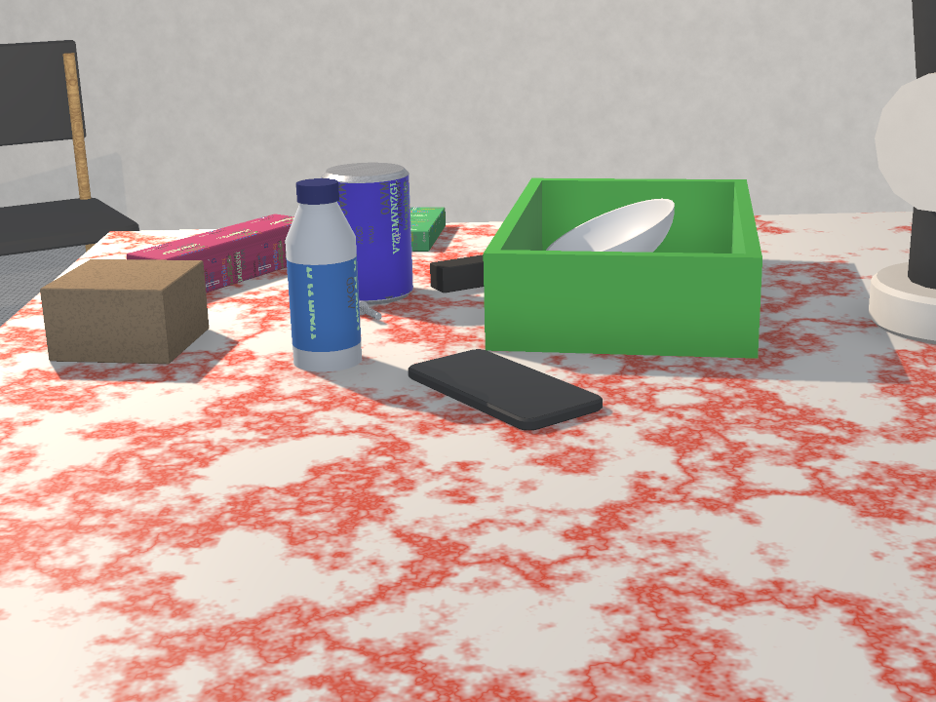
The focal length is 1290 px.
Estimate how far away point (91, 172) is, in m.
4.73
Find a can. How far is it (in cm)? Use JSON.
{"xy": [378, 227], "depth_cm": 107.4}
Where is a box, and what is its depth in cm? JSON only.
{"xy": [125, 311], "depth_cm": 94.8}
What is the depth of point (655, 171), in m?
4.19
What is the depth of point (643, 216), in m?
1.16
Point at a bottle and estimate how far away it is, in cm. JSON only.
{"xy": [323, 281], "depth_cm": 91.1}
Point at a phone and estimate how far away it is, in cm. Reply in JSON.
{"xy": [505, 389], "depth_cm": 86.2}
